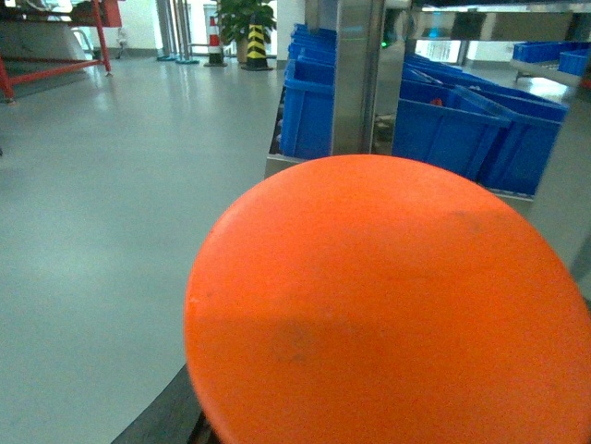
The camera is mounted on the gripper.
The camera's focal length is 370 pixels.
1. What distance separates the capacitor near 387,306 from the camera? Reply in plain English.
Close to 64 mm.
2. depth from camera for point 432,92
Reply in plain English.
The depth is 1053 mm.
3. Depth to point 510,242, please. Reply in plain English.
Looks like 72 mm.
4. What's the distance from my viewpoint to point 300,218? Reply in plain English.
It's about 74 mm away.
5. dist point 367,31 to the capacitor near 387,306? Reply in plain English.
Close to 641 mm.
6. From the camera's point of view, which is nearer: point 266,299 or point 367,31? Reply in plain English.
Point 266,299, by the look of it.
